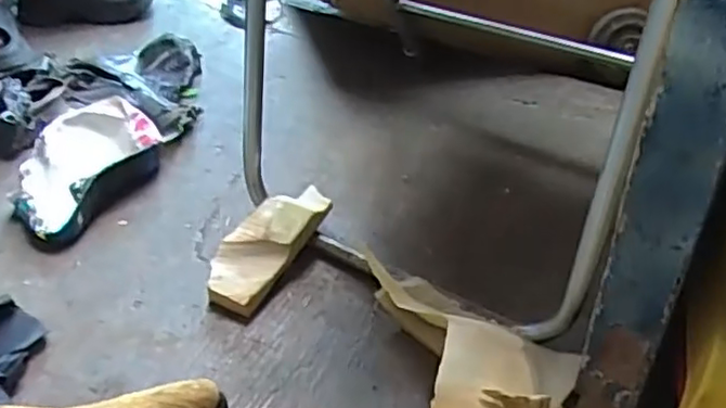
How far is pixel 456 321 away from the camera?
2.170 ft

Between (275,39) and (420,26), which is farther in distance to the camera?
(275,39)

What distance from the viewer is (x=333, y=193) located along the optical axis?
918 mm

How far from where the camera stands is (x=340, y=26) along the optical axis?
1.399 metres

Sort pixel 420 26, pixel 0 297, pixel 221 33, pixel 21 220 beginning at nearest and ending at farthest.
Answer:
1. pixel 0 297
2. pixel 21 220
3. pixel 420 26
4. pixel 221 33

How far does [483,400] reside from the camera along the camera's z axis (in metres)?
0.594

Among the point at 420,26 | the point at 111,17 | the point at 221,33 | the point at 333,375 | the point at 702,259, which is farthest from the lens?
the point at 111,17

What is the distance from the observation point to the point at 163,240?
0.862 metres

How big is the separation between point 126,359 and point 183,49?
56.5 cm

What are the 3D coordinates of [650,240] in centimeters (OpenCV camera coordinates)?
(20.2, 2.5, 49.2)

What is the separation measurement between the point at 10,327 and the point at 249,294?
0.260 meters

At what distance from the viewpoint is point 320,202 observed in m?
0.844

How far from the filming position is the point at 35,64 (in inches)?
43.79

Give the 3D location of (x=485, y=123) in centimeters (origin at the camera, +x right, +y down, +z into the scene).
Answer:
(17.6, -11.5, 100.3)

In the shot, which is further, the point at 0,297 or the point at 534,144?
the point at 534,144

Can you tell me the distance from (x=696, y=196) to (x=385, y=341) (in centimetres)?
38.0

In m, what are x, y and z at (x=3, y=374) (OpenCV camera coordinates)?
(-0.348, 0.166, 0.680)

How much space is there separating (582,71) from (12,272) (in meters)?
0.820

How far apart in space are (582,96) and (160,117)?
620mm

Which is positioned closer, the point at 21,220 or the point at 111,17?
the point at 21,220

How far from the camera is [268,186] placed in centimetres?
90.9

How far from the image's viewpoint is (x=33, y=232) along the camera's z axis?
858mm

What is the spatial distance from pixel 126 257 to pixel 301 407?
11.95 inches
